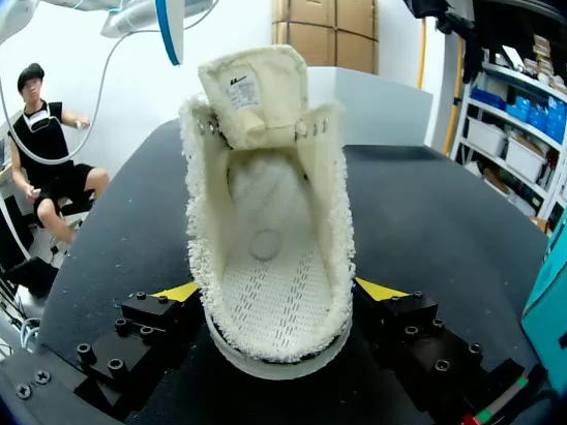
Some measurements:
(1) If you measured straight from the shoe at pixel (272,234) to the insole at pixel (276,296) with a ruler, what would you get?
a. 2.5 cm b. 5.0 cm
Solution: b
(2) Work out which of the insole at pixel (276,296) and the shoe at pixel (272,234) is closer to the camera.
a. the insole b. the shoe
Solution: a
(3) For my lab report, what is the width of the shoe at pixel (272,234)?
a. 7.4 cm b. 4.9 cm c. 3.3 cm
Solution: a
